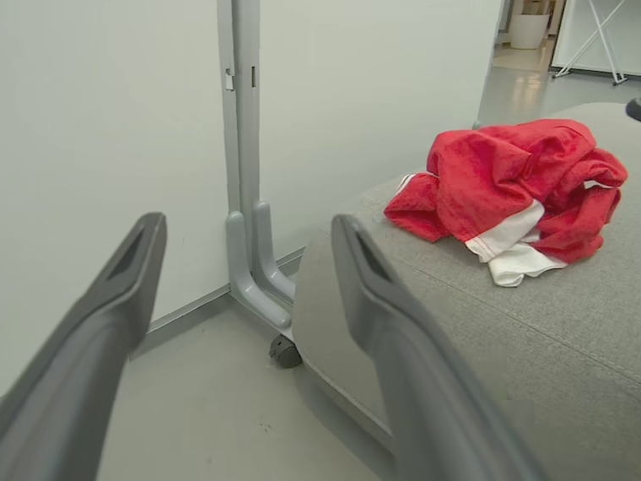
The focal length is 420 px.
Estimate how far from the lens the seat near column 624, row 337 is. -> Roughly 15.2 inches
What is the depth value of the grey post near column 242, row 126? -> Roughly 27.3 inches
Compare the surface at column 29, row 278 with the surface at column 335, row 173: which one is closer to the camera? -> The surface at column 29, row 278
